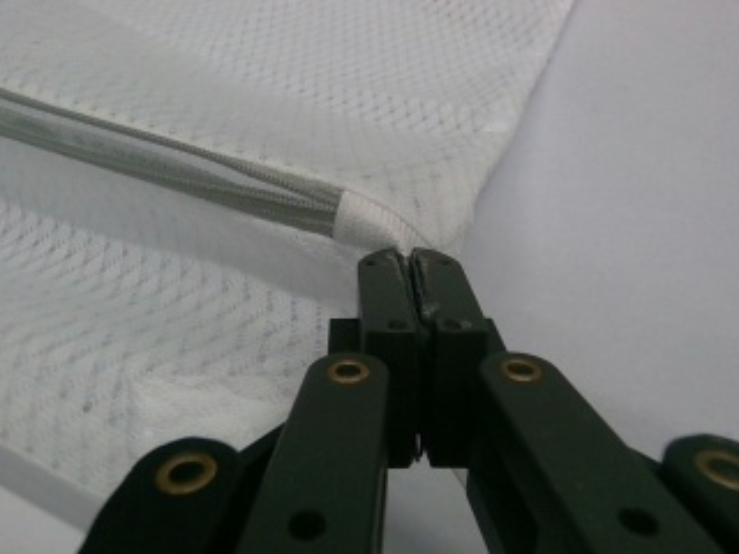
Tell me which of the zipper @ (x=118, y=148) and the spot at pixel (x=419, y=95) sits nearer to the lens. The zipper @ (x=118, y=148)
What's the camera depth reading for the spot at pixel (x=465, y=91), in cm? About 21.8 cm
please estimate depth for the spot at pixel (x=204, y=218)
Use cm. About 16.3 cm
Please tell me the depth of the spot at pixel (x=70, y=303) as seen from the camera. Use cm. About 15.3 cm
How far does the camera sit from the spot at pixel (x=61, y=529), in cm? About 10.5 cm
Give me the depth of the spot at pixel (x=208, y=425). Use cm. About 11.5 cm
